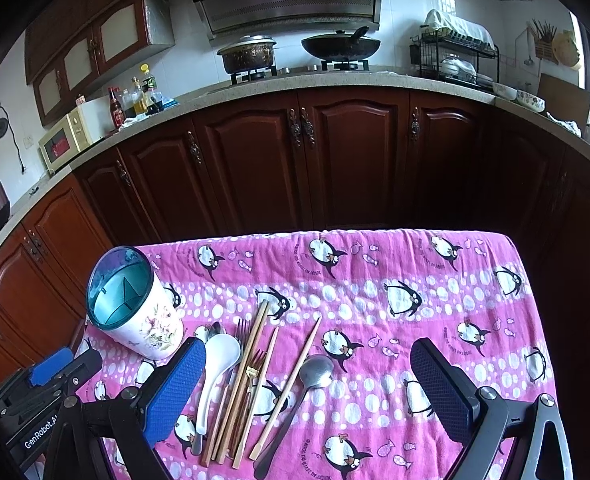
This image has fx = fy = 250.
Estimate depth: the surface at x=410, y=234. Answer in cm.

That's 35.6 centimetres.

What distance is the surface at x=290, y=413 from the camera at (cm)?

Close to 23.0 centimetres.

Determine whether the surface at x=221, y=134 or the surface at x=212, y=312 is closer to the camera.

It's the surface at x=212, y=312.

What depth would a depth sensor at the camera report for the surface at x=197, y=417 (cm)?

Roughly 22.6 centimetres from the viewpoint.

Could you estimate how far the surface at x=346, y=259 is from the camera (cm)?

About 36.0 centimetres.

